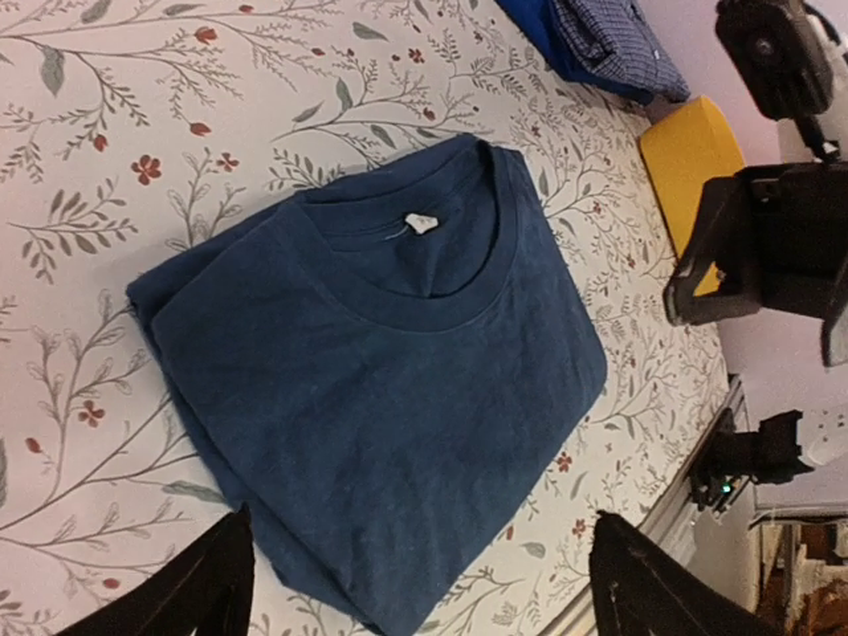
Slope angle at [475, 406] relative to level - 4°
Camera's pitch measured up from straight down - 38°
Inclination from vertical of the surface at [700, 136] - 8°
